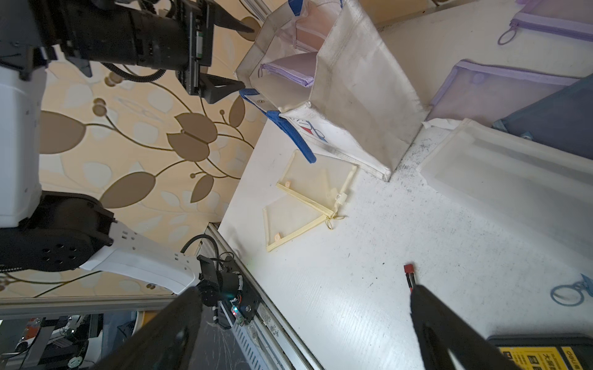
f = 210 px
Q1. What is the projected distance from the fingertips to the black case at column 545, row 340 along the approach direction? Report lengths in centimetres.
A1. 6 cm

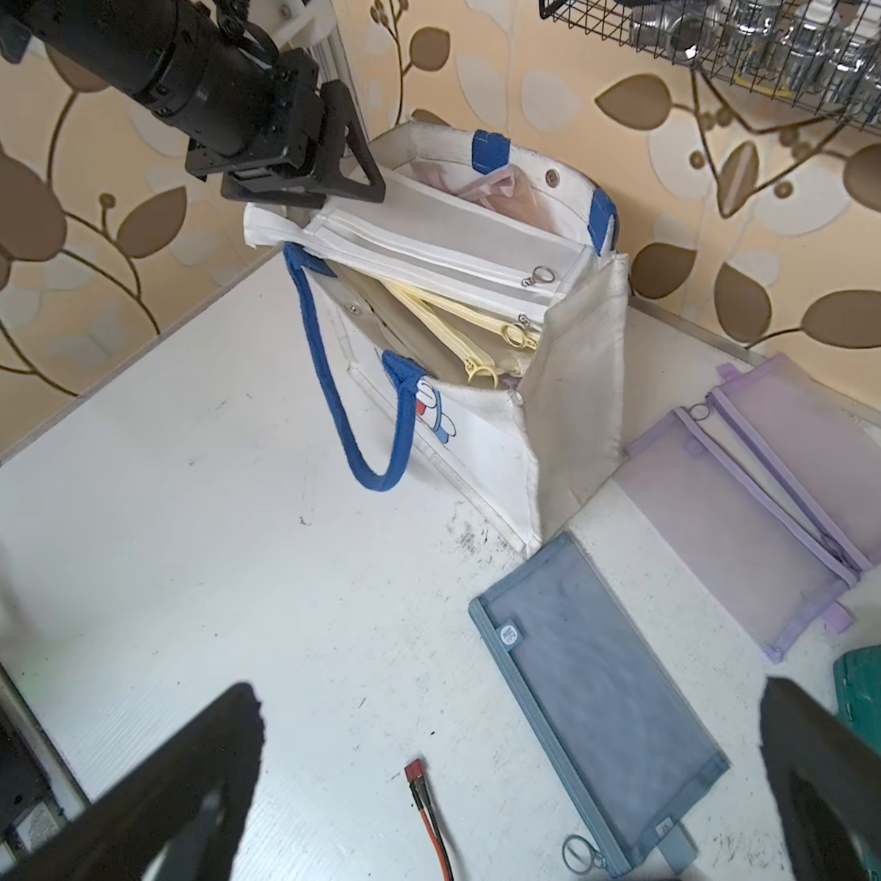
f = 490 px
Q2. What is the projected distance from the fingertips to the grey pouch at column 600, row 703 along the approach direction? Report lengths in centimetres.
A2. 22 cm

